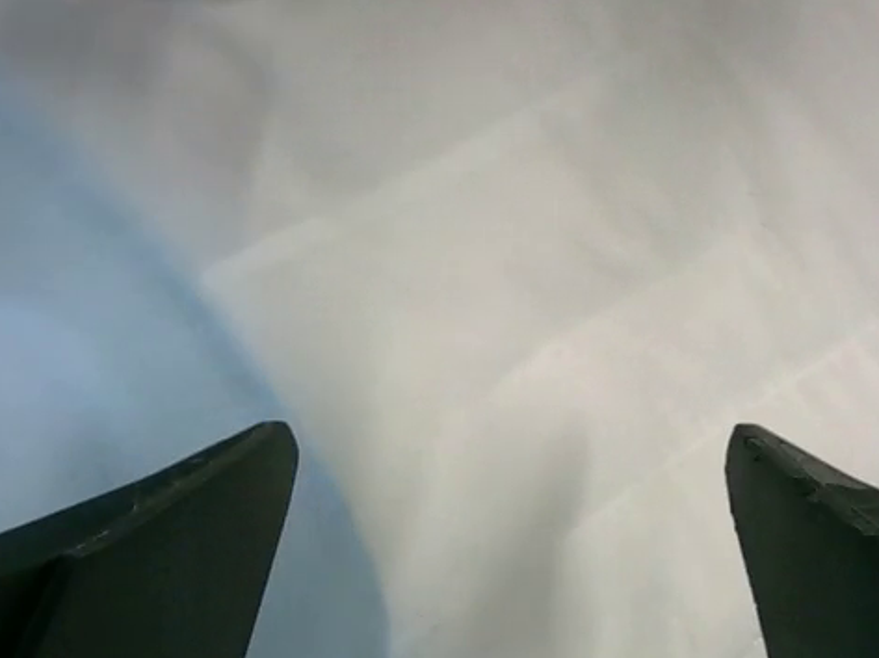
The side offset from the fingertips to the pillow near (634, 158) works out to 4.2 cm right.
Along where the gripper points, the separation between its tips and the pillow near (634, 158) is 13.8 cm.
